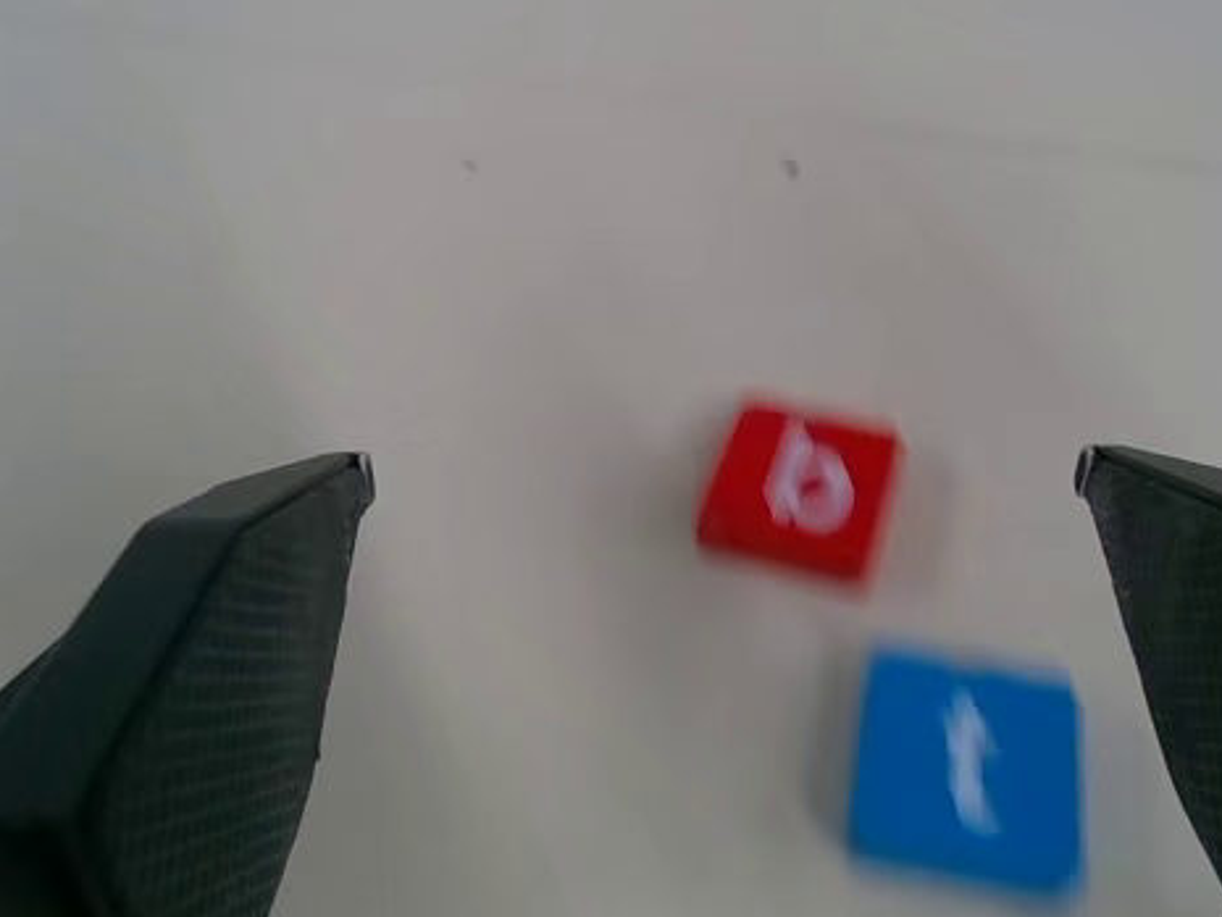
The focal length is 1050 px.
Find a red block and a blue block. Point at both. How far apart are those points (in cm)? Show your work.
Red block: at (800, 490), depth ≈ 19.0 cm
Blue block: at (968, 755), depth ≈ 15.5 cm
Difference across the image ≈ 4.3 cm
Depth difference = 19.0 − 15.5 = 3.5 cm
Total distance = √(difference across the image² + depth difference²) = √(4.3² + 3.5²) = 5.5 cm
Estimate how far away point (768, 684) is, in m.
0.170
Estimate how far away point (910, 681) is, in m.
0.163
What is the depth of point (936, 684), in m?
0.162
